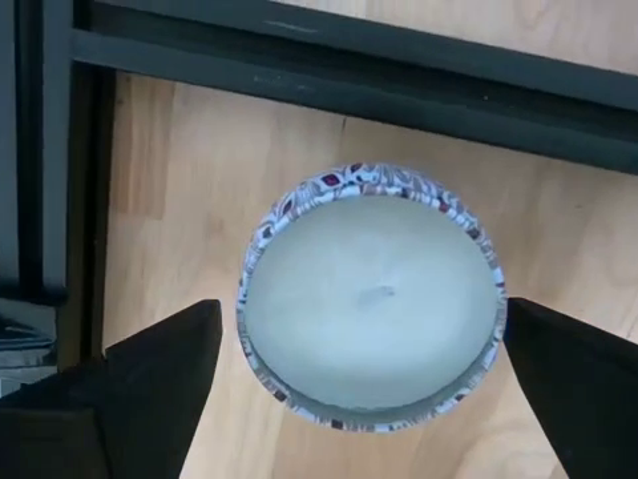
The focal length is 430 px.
the point at <132, 117> depth (from camera) (centimetres): 12
the point at <621, 406> depth value (centimetres): 7
sensor-to-point at <198, 362> distance (centimetres): 9
the point at <459, 309> depth from viewpoint (centimetres): 10
